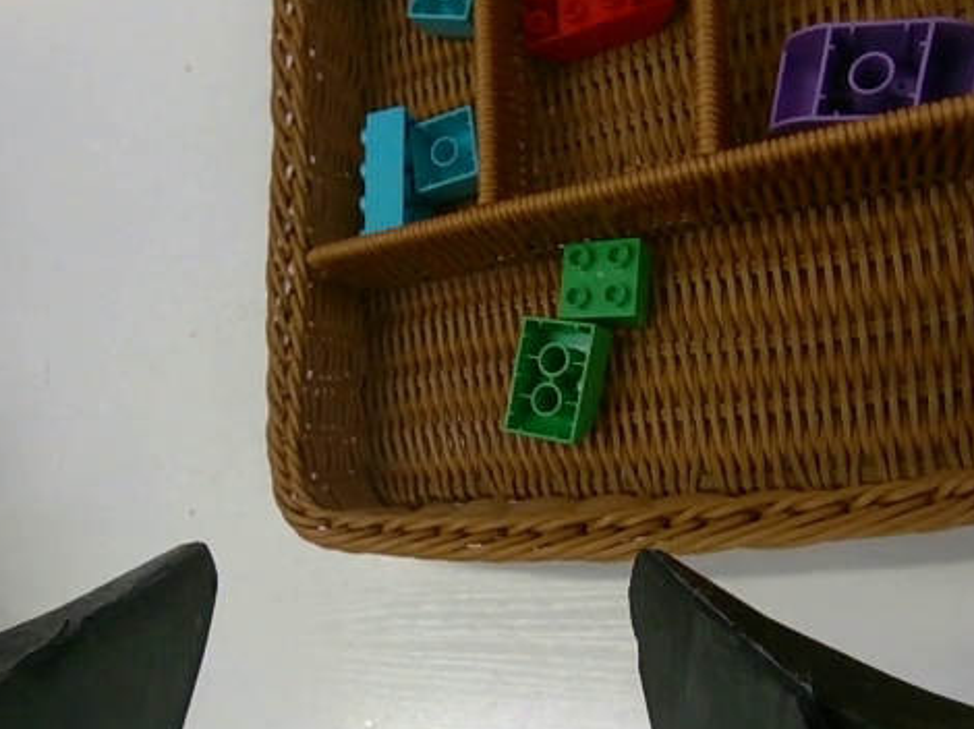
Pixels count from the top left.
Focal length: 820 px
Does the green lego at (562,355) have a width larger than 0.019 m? yes
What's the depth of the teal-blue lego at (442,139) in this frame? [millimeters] 361
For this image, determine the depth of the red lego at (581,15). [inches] 13.3
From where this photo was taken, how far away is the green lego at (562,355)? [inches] 13.1
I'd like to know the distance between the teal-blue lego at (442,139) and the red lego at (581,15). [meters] 0.076
